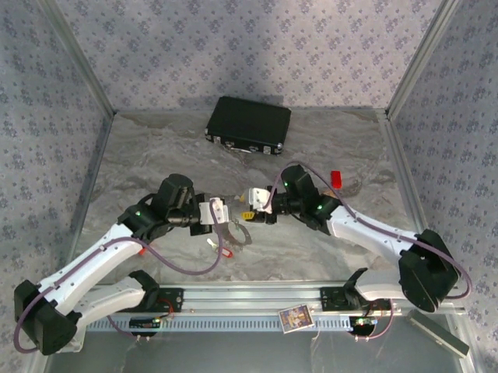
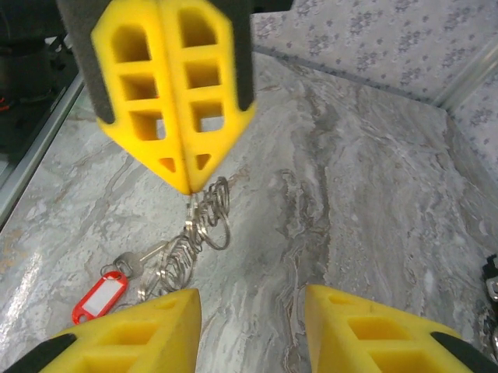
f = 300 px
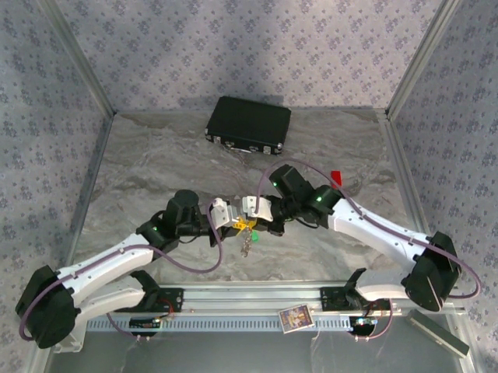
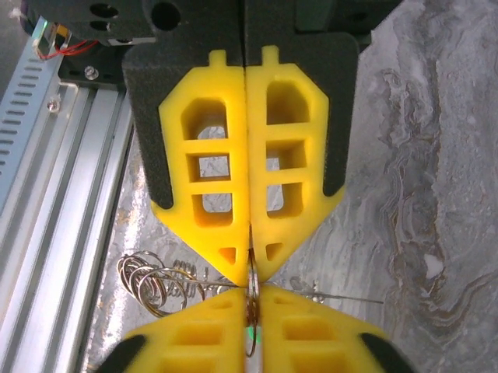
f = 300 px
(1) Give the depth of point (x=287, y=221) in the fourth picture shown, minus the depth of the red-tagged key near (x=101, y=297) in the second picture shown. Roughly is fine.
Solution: -0.16 m
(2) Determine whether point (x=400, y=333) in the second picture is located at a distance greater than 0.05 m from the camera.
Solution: yes
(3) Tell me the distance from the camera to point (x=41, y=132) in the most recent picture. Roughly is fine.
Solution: 0.29 m
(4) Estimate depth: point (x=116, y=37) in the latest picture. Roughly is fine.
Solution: 0.09 m
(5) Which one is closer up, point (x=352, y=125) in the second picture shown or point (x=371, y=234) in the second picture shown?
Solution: point (x=371, y=234) in the second picture shown
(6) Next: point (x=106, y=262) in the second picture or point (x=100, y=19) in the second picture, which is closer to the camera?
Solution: point (x=100, y=19) in the second picture
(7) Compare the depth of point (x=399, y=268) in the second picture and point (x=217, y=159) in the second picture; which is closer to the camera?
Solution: point (x=217, y=159) in the second picture
